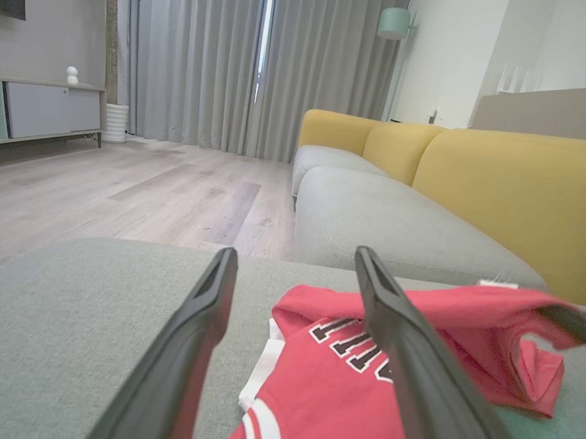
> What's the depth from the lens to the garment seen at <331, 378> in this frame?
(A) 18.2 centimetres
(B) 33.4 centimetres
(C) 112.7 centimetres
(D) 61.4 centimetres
A
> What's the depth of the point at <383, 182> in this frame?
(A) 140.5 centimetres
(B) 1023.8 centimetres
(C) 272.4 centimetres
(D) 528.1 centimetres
A
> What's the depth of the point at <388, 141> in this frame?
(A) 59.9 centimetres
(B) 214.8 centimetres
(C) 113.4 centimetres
B
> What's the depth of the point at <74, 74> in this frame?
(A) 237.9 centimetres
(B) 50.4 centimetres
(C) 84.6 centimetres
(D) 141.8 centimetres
A
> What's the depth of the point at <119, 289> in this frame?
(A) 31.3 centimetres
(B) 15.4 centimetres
A
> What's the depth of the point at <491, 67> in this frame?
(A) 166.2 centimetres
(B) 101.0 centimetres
A
